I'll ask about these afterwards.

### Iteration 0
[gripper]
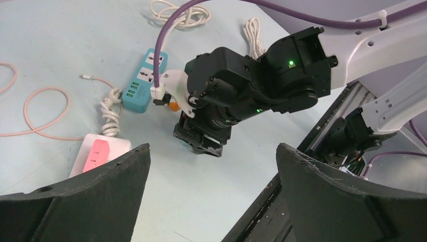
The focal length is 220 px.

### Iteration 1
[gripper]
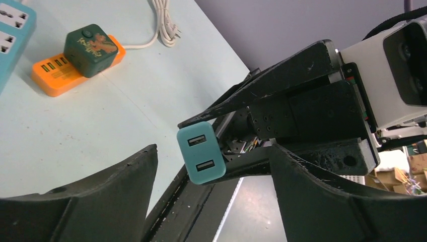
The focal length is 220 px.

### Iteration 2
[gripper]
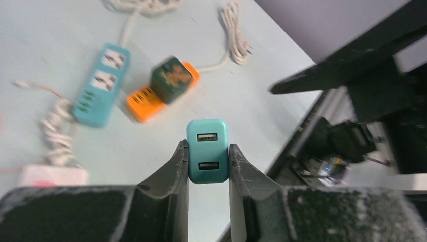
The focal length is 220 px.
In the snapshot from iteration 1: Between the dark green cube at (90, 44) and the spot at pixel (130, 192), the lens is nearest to the spot at pixel (130, 192).
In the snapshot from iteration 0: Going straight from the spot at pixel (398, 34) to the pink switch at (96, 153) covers 0.401 m.
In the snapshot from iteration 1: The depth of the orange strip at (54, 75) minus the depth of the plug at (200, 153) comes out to 0.191 m.
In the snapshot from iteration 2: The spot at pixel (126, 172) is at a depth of 0.375 m.
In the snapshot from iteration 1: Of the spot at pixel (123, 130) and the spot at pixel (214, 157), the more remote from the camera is the spot at pixel (123, 130).
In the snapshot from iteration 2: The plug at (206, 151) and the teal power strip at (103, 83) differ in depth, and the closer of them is the plug.
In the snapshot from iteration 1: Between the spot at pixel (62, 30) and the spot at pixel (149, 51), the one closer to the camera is the spot at pixel (62, 30).
